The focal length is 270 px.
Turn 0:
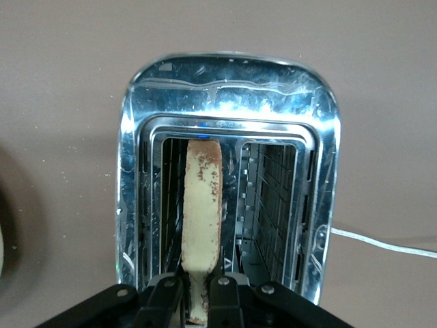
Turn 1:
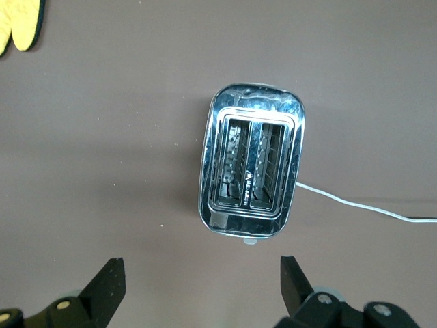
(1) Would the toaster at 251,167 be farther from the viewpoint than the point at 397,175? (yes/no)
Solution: No
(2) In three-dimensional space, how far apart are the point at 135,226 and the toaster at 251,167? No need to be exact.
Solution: About 0.35 meters
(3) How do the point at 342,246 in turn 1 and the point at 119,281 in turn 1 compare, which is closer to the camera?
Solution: The point at 119,281 in turn 1
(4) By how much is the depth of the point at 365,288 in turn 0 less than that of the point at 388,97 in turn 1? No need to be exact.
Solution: 0.18 meters
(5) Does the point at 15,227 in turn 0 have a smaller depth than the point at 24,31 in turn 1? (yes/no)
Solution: Yes
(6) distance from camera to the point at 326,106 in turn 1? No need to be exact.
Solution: About 0.57 meters
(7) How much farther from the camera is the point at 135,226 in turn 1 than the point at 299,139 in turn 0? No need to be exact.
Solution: 0.45 meters
